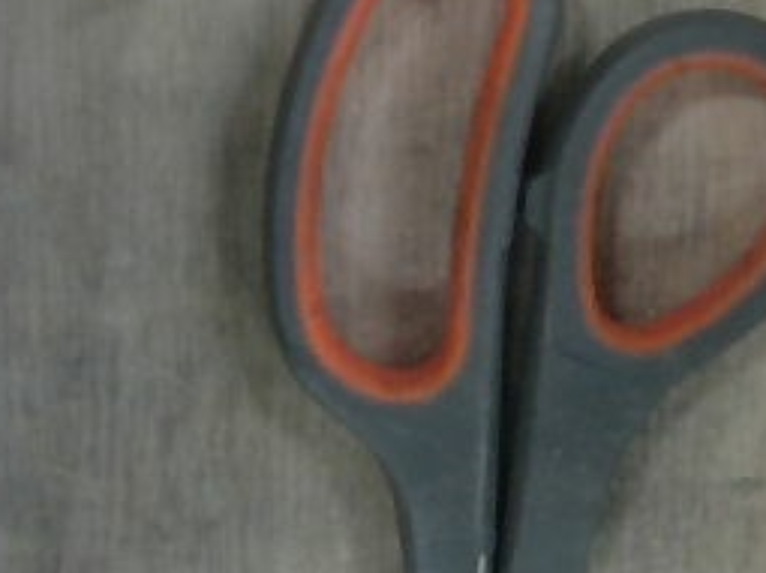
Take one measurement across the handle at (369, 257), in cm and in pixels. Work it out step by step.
Actual size ≈ 3.2 cm
Edge pixels: (269, 245), (499, 274)
Apparent size = √((499 − 269)² + (274 − 245)²) = 232 px
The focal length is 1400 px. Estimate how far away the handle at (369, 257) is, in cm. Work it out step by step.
Distance from the camera = focal length × actual size ÷ apparent size = 1400 × 3.2 ÷ 232 = 19.3 cm
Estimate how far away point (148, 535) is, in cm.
20.6
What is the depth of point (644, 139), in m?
0.197
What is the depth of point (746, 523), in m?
0.207
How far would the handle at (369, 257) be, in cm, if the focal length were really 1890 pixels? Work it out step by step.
Distance from the camera = focal length × actual size ÷ apparent size = 1890 × 3.2 ÷ 232 = 26.1 cm
